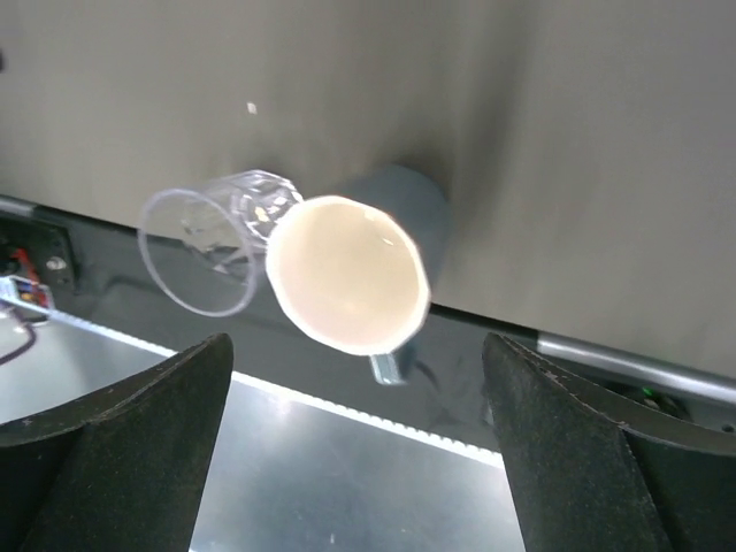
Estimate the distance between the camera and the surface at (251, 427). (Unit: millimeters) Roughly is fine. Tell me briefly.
Somewhere near 461 mm.
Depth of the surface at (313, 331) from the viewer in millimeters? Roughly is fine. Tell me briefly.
Looks like 238 mm.
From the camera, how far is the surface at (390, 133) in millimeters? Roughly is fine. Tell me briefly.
Maybe 293 mm.
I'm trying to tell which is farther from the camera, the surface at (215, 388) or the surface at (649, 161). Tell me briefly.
Farther: the surface at (649, 161)
